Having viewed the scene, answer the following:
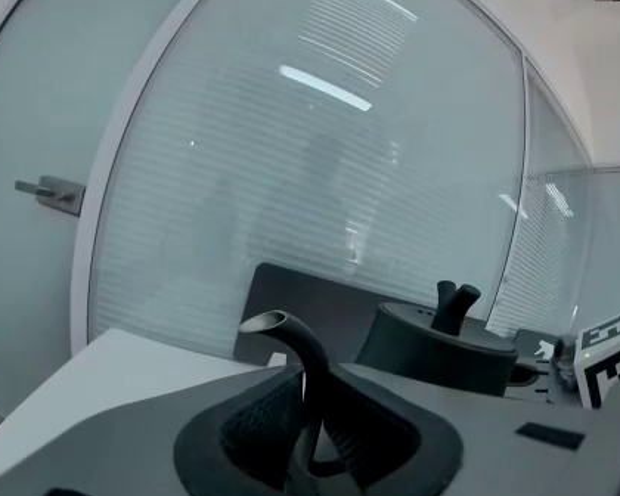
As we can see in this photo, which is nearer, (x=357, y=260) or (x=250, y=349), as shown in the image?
(x=250, y=349)

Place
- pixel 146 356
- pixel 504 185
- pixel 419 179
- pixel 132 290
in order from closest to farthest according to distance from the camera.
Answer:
pixel 146 356
pixel 132 290
pixel 419 179
pixel 504 185

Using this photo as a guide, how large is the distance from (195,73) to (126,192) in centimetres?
30.8

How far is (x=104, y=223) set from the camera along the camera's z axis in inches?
15.24

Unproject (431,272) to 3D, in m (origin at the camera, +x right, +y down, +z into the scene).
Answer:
(0.347, 0.068, 0.585)

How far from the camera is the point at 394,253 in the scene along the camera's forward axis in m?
0.550

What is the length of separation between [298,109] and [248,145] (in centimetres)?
14.2

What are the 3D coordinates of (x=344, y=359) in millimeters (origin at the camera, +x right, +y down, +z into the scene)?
(86, 276, 511)

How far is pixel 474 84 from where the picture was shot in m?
0.576

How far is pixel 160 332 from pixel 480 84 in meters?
1.249

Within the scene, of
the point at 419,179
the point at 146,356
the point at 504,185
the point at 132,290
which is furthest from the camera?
the point at 504,185

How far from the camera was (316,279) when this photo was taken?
471mm

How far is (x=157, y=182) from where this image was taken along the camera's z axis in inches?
16.13

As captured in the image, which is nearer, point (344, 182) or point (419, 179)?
point (344, 182)

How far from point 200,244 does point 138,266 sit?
15.3 centimetres

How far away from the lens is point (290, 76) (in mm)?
448

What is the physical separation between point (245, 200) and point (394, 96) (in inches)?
18.66

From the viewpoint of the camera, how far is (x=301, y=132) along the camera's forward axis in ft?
1.537

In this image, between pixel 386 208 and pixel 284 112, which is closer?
pixel 284 112

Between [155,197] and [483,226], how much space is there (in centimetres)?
92.0

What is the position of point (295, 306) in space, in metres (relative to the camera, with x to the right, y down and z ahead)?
(-0.030, 0.126, 0.469)

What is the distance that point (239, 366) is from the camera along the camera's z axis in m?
0.450

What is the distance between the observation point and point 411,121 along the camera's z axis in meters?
0.527
